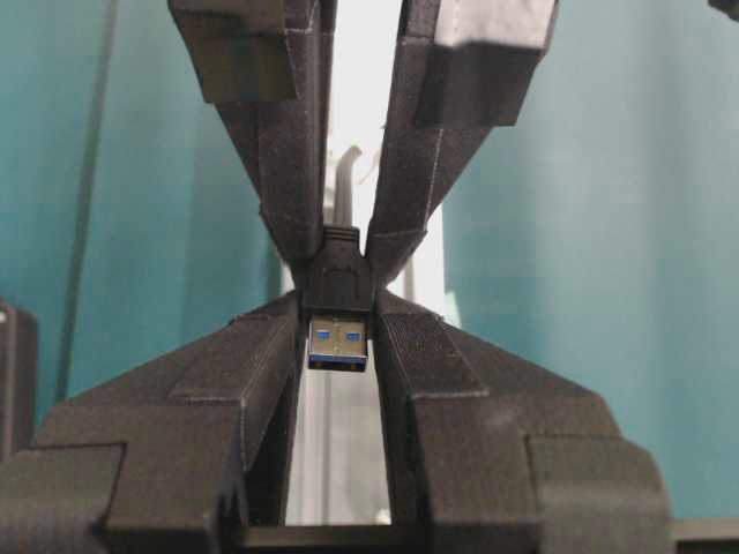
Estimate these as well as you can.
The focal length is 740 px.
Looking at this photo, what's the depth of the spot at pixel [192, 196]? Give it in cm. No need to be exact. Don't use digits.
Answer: Thirty-one centimetres
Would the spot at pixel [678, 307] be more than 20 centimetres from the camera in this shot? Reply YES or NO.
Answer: YES
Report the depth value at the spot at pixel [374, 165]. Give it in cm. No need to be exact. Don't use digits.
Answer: Thirty centimetres
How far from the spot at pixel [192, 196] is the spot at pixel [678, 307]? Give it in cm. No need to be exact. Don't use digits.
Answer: Twenty-one centimetres
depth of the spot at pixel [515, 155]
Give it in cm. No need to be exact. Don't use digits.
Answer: Thirty-one centimetres
